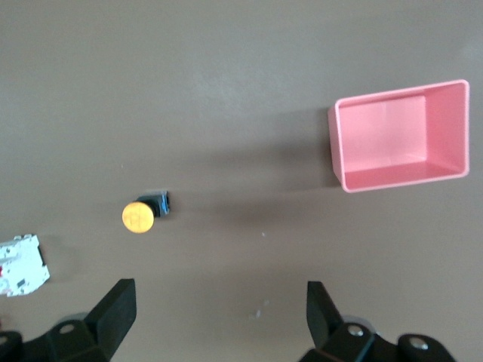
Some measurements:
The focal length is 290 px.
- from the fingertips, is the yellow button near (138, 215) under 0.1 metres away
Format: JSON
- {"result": false}
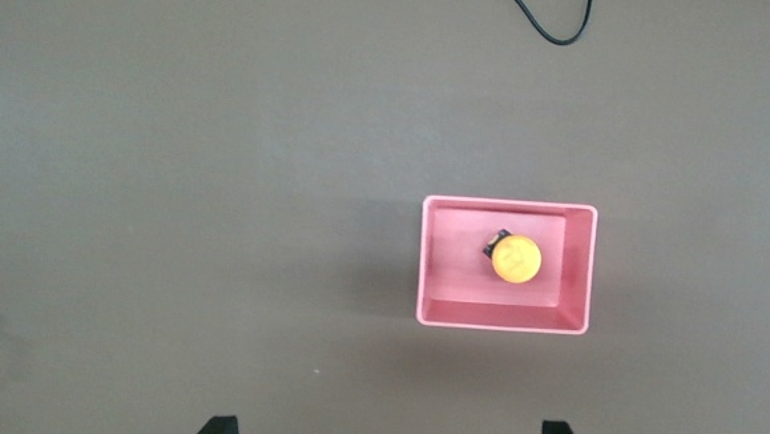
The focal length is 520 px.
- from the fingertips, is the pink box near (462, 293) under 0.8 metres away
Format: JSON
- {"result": true}
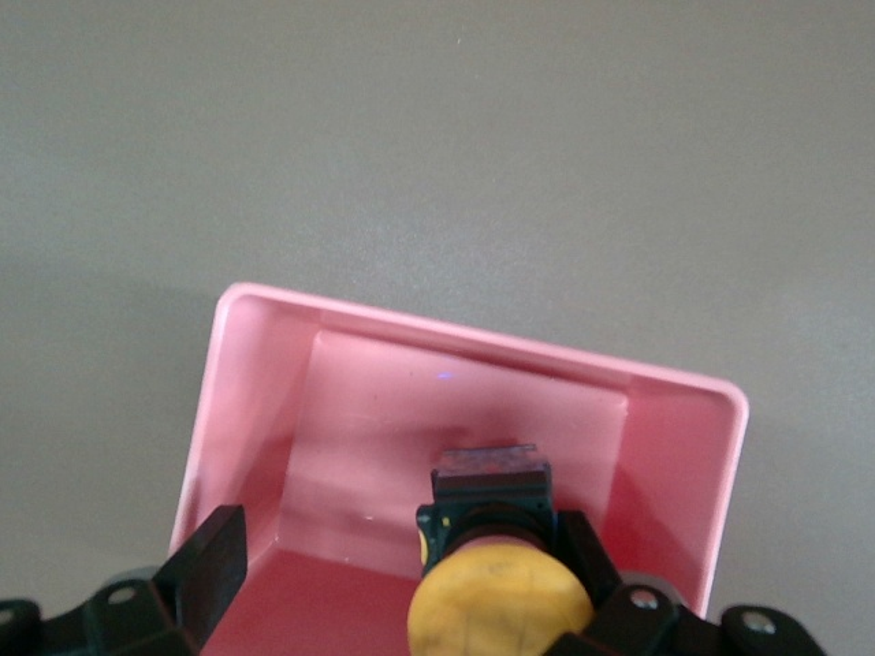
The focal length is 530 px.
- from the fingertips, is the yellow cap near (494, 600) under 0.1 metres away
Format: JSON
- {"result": true}
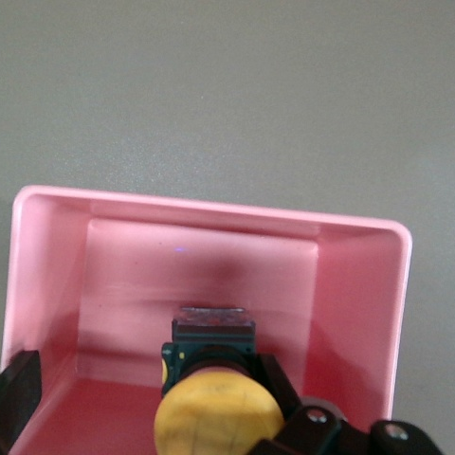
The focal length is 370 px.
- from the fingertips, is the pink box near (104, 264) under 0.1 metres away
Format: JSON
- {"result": true}
